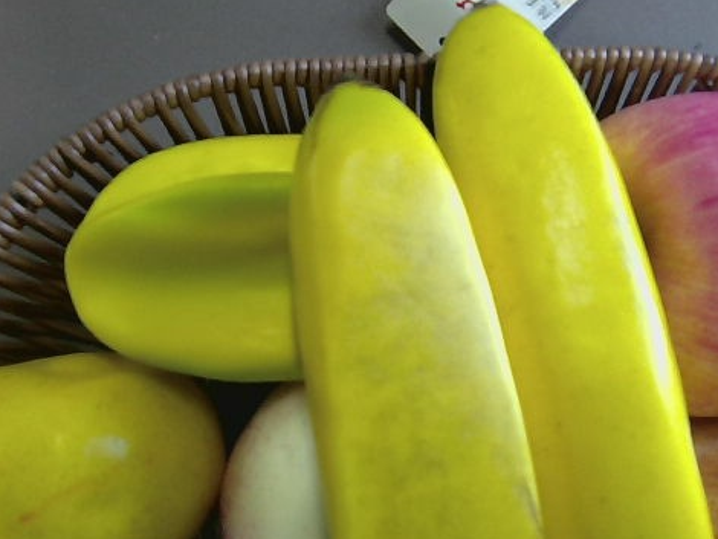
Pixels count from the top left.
I want to know how far pixel [570, 396] is from the camera. Tell me briefly.
It's roughly 12.8 centimeters from the lens.

If I'm looking through this camera, how far away is pixel [177, 292]? Tell me briefly.
16.7 centimeters, roughly.

How far back from the lens is pixel [541, 77]? Tell me briefly.
Maybe 15.2 centimeters.

Checking: how far is pixel [437, 347] from my camera right now? Tell me briefly.
12.5 centimeters, roughly.

